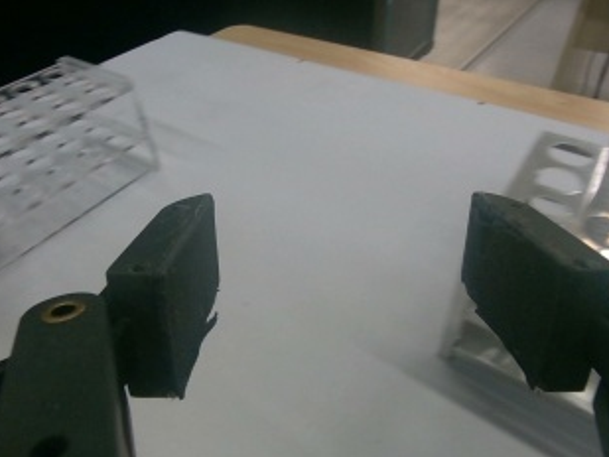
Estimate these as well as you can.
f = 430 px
the spot at x=527, y=60-the spot at x=489, y=351 closer to camera ... the spot at x=489, y=351
measured depth of the spot at x=215, y=310 ... 9.3 inches
distance from the spot at x=495, y=249 to the spot at x=527, y=227 ... 0.3 inches
lens-to-spot at x=527, y=227 distance ... 3.3 inches
extra camera distance the spot at x=403, y=192 compared to the spot at x=434, y=416 ... 4.5 inches
the spot at x=495, y=249 depth ... 3.5 inches
the spot at x=215, y=310 → the spot at x=403, y=192 length ... 6.0 inches
